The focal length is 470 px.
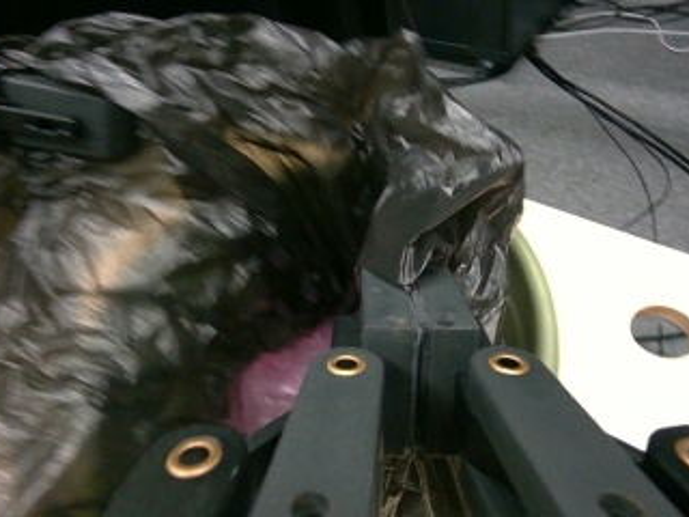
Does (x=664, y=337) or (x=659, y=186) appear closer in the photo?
(x=664, y=337)

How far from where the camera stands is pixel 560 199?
130.7 cm

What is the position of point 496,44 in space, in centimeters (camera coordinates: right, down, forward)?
(53.3, -75.2, 161.8)

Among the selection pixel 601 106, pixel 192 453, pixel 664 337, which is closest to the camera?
pixel 192 453

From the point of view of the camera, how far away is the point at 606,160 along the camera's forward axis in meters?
1.362

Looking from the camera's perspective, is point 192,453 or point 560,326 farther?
point 560,326

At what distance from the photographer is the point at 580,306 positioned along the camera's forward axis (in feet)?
1.287

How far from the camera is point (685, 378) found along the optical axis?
1.114ft

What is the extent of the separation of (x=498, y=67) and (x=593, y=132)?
0.471m

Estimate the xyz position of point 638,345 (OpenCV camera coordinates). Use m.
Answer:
(0.234, 0.069, 0.363)

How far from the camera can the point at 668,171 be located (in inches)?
50.75

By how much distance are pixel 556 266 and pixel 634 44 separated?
1.734 metres

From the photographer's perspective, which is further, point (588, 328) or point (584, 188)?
point (584, 188)

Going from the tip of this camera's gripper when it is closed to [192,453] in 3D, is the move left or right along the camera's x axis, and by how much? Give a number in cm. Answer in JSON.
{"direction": "left", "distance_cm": 3.2}

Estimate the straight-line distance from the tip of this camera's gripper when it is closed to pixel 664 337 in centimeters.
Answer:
35.9

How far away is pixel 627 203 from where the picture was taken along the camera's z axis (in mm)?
1251

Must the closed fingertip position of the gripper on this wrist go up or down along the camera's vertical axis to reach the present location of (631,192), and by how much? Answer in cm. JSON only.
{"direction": "up", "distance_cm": 18.9}

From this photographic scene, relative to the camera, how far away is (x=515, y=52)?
1672 millimetres

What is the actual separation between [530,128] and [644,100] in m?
0.381

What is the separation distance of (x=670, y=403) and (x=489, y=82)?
5.296ft

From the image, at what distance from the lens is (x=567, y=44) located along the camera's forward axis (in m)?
1.773

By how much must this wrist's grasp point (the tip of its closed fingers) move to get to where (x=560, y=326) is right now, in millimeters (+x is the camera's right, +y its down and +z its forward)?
(169, 51, 274)

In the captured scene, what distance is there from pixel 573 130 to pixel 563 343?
4.331 ft

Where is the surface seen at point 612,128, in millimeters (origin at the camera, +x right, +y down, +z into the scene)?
(845, -410, 1440)

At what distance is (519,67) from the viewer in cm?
174.1

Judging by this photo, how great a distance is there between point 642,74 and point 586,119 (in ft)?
1.028

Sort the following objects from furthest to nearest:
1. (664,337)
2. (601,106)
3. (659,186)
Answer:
(601,106)
(659,186)
(664,337)
